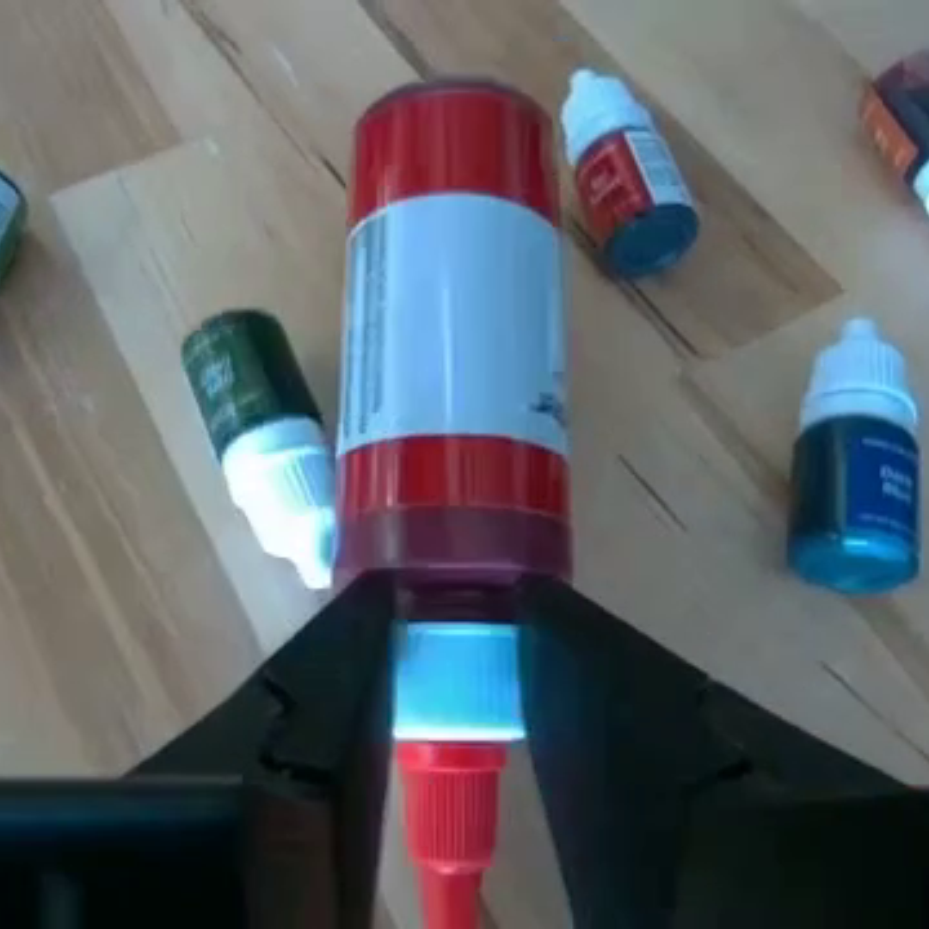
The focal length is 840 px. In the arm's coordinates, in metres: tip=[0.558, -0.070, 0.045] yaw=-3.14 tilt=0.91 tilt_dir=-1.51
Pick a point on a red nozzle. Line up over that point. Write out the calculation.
Red nozzle: pixel (447, 814)
Spot straight below the gripper: (469, 617)
Error right in the picture ≈ -0.004 m
Error up in the picture ≈ -0.024 m
Picture right, in the arm's axes = (cos(yaw), sin(yaw)) = (cos(-3.14), sin(-3.14)) = (-1.000, -0.002)
Picture up, in the arm's axes = (-sin(yaw), cos(yaw)) = (0.002, -1.000)
Move = error right · picture right + error up · picture up = -0.004 · (-1.000, -0.002) + (-0.024) · (0.002, -1.000) = (0.004, 0.024) m
Target = tip + move = (0.558, -0.070) + (0.004, 0.024) = (0.562, -0.046) m
Distance to move = √(0.004² + 0.024²) = 0.024 m
Lined up already (within 0.02 m)? 0.024 ≥ 0.02, so no
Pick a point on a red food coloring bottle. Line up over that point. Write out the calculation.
Red food coloring bottle: pixel (455, 336)
Spot straight below the gripper: (469, 617)
Error right in the picture ≈ -0.001 m
Error up in the picture ≈ 0.031 m
Picture right, in the arm's axes = (cos(yaw), sin(yaw)) = (cos(-3.14), sin(-3.14)) = (-1.000, -0.002)
Picture up, in the arm's axes = (-sin(yaw), cos(yaw)) = (0.002, -1.000)
Move = error right · picture right + error up · picture up = -0.001 · (-1.000, -0.002) + 0.031 · (0.002, -1.000) = (0.001, -0.031) m
Target = tip + move = (0.558, -0.070) + (0.001, -0.031) = (0.559, -0.101) m
Distance to move = √(0.001² + (-0.031)²) = 0.031 m
Lined up already (within 0.02 m)? 0.031 ≥ 0.02, so no
